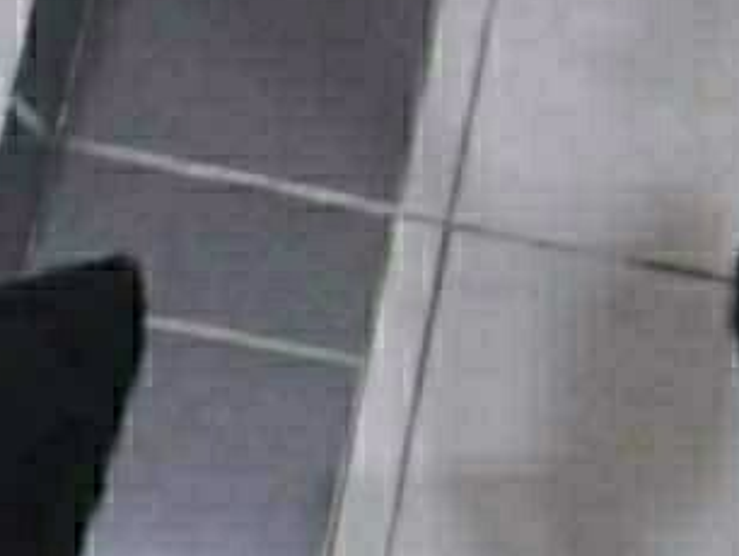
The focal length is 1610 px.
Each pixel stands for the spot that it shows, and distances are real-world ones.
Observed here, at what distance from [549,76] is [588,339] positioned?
0.675 ft

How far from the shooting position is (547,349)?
121.9cm

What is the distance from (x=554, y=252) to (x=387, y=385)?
16.3 centimetres

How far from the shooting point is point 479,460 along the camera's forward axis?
1210mm

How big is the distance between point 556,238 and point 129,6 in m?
0.370

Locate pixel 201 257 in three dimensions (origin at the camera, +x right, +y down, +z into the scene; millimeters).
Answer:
(-126, -16, 1214)

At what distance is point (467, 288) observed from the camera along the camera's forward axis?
1220 mm

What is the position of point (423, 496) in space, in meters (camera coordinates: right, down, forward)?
(0.041, 0.164, 1.207)

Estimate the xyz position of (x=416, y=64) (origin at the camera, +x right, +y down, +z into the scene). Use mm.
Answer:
(36, -164, 1231)

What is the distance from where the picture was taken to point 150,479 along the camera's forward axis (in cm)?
119.9

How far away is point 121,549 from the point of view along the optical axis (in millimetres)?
1196

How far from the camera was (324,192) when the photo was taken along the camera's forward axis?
1220 mm

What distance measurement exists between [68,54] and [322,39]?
18.9cm

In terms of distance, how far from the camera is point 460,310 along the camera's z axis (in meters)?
1.219

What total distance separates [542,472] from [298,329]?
21.3 cm

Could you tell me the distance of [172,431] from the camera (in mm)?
1202

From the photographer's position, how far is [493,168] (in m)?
1.228

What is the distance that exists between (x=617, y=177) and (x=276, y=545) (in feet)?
1.243
